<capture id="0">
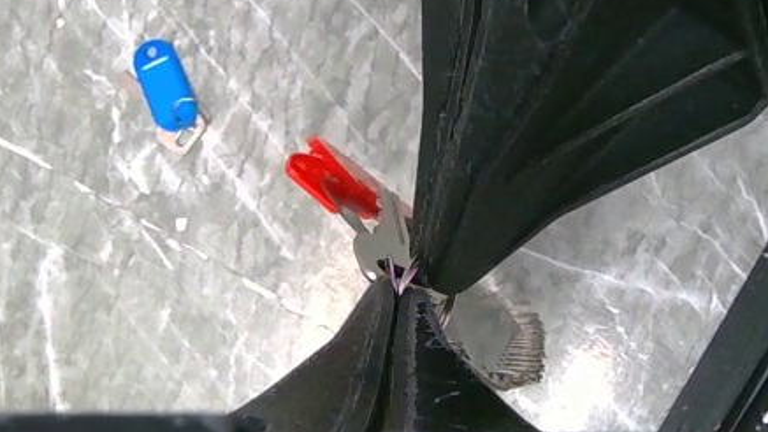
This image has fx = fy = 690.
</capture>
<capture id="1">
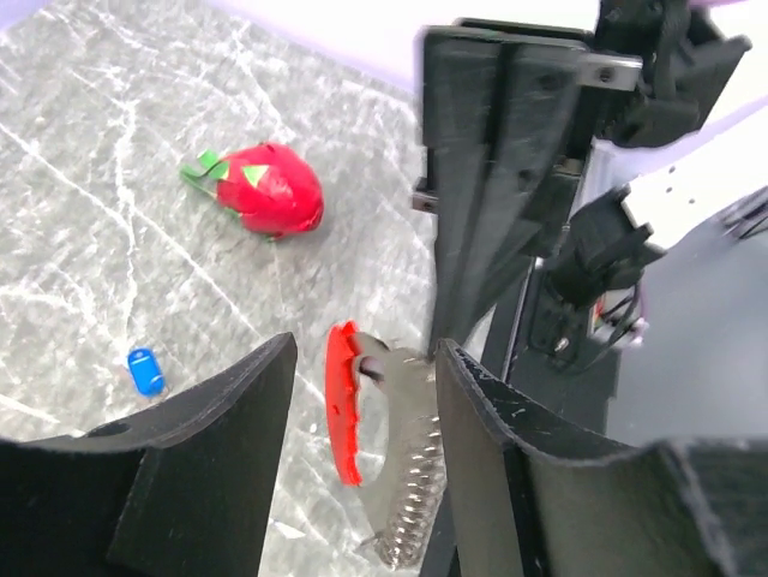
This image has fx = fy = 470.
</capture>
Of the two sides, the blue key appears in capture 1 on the left.
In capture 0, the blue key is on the left.
